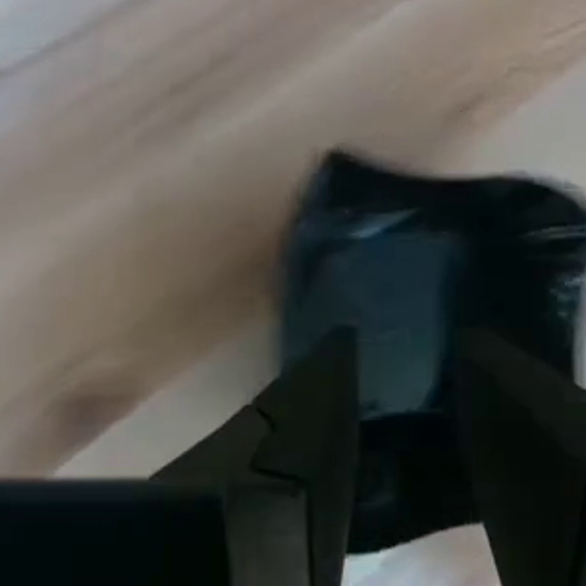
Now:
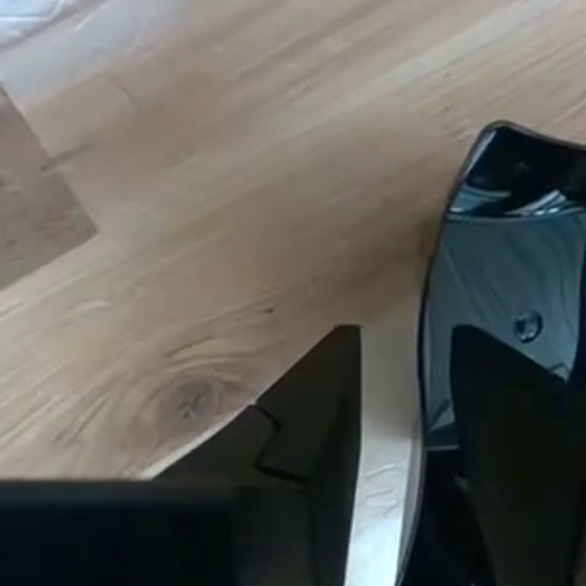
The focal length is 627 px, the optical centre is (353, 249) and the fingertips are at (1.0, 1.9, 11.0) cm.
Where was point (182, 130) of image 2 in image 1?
[56, 184]
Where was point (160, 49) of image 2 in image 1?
[24, 127]
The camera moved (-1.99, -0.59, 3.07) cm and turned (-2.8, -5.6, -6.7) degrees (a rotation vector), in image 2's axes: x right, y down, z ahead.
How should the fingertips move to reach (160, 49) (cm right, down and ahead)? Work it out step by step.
Same point in image 1: (24, 127)
Lens distortion: small
Without the rotation = (24, 127) rotated by (2.8, 5.6, 6.7) degrees = (112, 68)
Disparity in x = 112 - 160 = -48 px
Pixels from centre = 112 - 353 = -241 px
Depth = (focal length * move right - pixels from centre * move ahead) / disparity = (627 * (-1.99) - (-241) * 3.07) / (-48) = (-1247.73 - (-739.87)) / (-48) = -507.86 / (-48) = 10.6 cm
Right of the camera = (x - centre x) * depth / focal length = (160 - 353) * 10.6 / 627 = -3.3 cm
Down from the camera = (y - centre y) * depth / focal length = (49 - 249) * 10.6 / 627 = -3.4 cm
Offset = (right, down, depth) - fingertips = (-3.3, -3.4, 10.6) - (1.0, 1.9, 11.0) = (-4.3, -5.3, -0.4) cm
Between the fingers? no
